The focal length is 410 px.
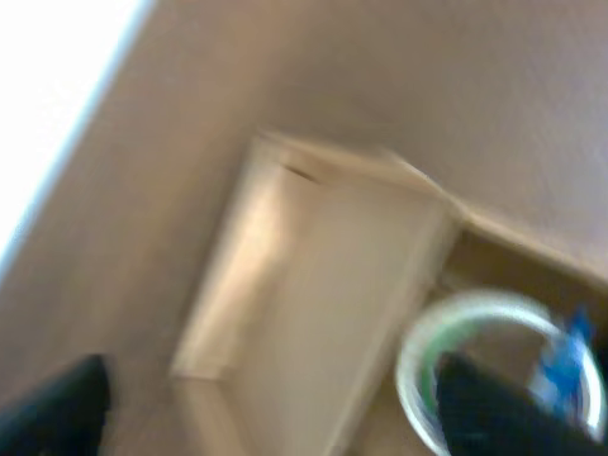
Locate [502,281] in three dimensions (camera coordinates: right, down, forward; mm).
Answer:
(134, 36, 285)

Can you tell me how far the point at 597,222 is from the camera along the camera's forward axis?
10.69 inches

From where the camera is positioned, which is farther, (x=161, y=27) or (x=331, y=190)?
(x=161, y=27)

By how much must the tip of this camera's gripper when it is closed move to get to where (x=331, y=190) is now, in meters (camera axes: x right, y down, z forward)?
(0.025, -0.060, 0.199)

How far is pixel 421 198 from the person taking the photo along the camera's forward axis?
22.0 cm

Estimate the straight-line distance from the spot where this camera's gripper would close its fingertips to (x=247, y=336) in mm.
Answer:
243

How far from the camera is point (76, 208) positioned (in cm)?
39.2

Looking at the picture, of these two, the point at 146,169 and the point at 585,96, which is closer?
the point at 585,96

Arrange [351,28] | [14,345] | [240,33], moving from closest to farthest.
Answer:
[351,28] < [240,33] < [14,345]

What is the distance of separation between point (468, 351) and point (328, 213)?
135 mm

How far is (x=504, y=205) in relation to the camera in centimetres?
28.7

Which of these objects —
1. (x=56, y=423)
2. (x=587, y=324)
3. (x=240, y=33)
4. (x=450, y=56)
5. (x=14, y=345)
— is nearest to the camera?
(x=56, y=423)

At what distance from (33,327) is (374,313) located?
0.37 meters

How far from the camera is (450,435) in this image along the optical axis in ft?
0.28

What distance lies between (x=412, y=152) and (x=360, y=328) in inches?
5.80

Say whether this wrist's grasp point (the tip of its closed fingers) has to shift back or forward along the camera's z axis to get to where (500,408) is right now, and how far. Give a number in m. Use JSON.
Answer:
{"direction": "back", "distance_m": 0.028}

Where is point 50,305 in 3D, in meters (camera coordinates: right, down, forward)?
(-0.255, 0.078, 0.396)

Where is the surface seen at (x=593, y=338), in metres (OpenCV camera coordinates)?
(0.183, 0.070, 0.269)

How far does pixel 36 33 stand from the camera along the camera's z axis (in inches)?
12.04

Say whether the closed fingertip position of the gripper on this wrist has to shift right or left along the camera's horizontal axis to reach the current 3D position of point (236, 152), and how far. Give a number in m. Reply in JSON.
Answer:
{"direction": "left", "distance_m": 0.051}

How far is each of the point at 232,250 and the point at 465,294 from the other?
16.8 cm

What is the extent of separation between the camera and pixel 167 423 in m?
0.35

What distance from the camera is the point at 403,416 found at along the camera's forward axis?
29.8 cm

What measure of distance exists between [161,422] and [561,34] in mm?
430

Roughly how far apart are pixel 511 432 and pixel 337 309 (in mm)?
176

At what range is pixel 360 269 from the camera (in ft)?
0.77
